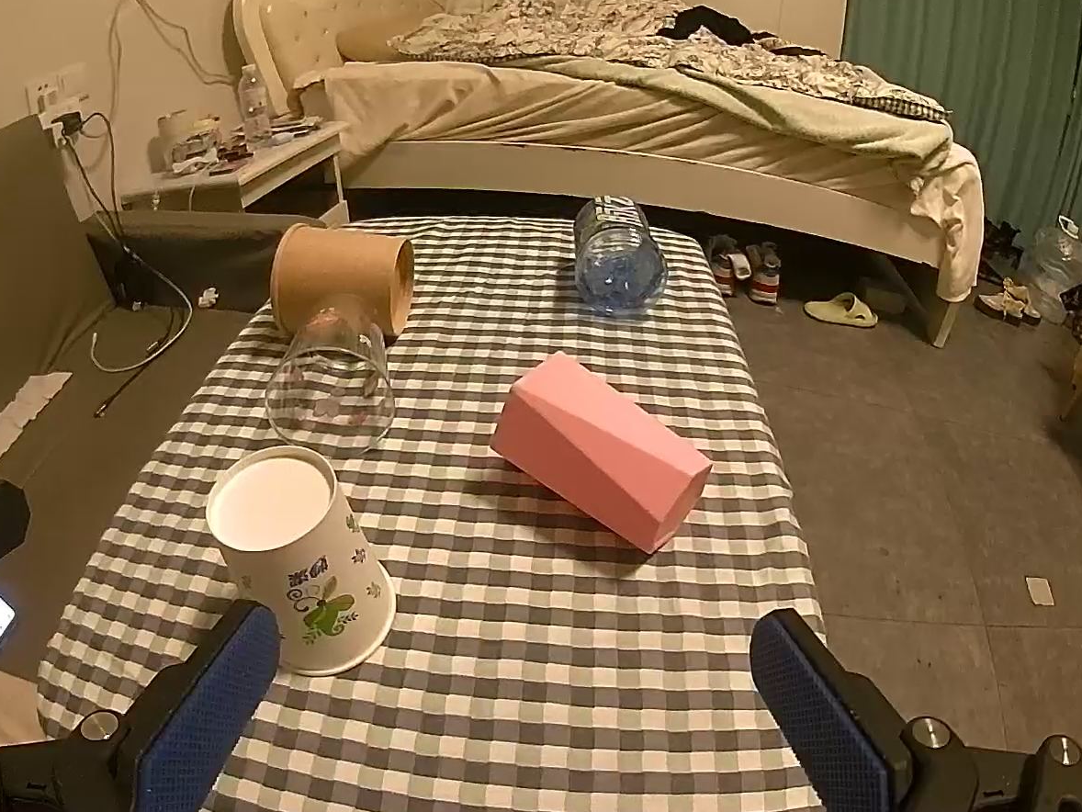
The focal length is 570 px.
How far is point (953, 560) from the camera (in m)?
0.833
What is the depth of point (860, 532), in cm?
90.0
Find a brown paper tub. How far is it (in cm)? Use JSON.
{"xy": [316, 265], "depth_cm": 35.7}
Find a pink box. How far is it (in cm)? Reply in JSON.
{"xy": [566, 426], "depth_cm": 26.1}
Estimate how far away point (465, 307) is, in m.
0.443
